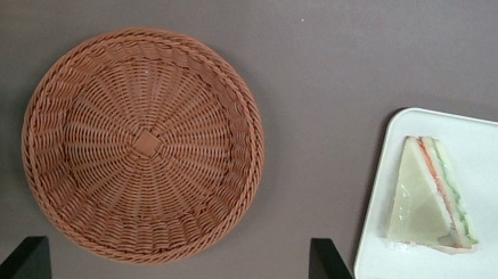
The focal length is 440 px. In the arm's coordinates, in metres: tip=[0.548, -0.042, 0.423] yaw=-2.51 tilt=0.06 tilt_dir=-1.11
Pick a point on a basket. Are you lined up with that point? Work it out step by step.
Basket: pixel (143, 145)
Going straight down, the gripper lands at: (202, 109)
Offset right in the image: about -0.077 m
Offset up in the image: about -0.045 m
Image right, in the arm's axes = (cos(yaw), sin(yaw)) = (cos(-2.51), sin(-2.51)) = (-0.807, -0.590)
Image up, in the arm's axes = (-sin(yaw), cos(yaw)) = (0.590, -0.807)
Move = offset right * image right + offset up * image up = -0.077 * (-0.807, -0.590) + (-0.045) * (0.590, -0.807) = (0.036, 0.082) m
Target = tip + move = (0.548, -0.042) + (0.036, 0.082) = (0.584, 0.040) m
Length of the move = sqrt(0.036^2 + 0.082^2) = 0.090 m
Lined up (within 0.02 m)? 0.090 >= 0.02, so no
